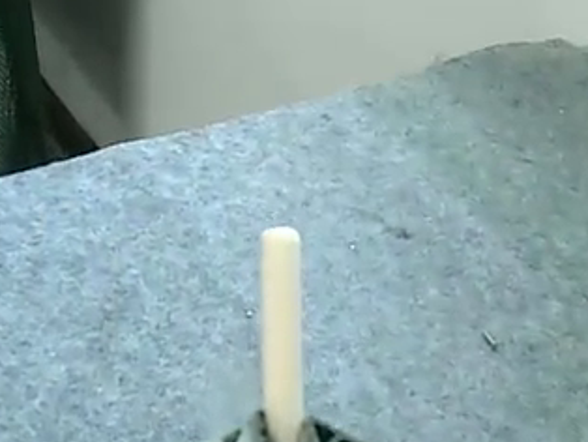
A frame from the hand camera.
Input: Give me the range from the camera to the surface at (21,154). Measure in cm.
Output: 112.1 cm
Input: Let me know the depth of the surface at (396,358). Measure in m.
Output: 0.365 m
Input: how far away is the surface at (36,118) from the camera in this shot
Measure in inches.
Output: 44.1 in
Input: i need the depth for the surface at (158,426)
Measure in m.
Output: 0.319 m
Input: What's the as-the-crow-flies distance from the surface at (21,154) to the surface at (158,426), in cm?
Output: 86.8 cm
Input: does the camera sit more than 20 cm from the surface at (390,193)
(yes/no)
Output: yes
